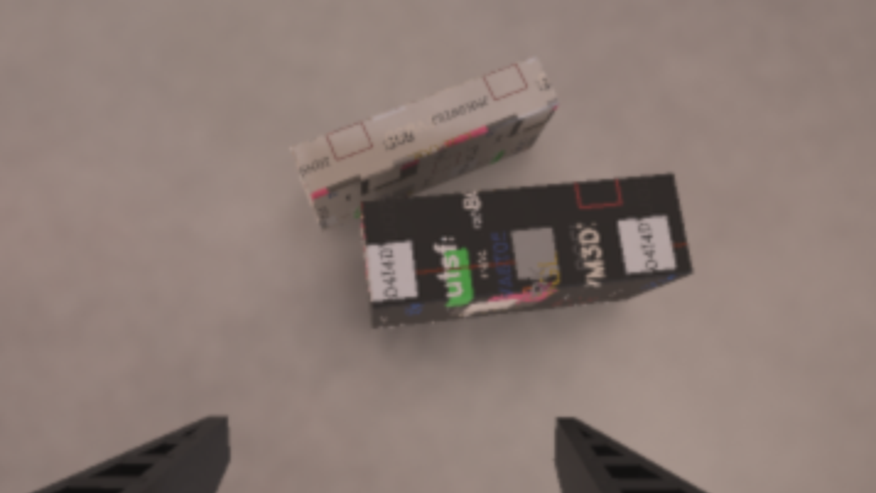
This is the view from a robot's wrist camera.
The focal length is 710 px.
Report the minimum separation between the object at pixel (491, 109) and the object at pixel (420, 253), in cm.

1.1 cm.

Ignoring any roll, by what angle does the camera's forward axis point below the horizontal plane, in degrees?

77 deg.

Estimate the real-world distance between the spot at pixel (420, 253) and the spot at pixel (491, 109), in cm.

6.6 cm.

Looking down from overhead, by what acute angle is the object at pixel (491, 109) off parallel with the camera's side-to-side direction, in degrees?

24 deg.

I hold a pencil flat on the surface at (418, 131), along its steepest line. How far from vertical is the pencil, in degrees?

90 deg.

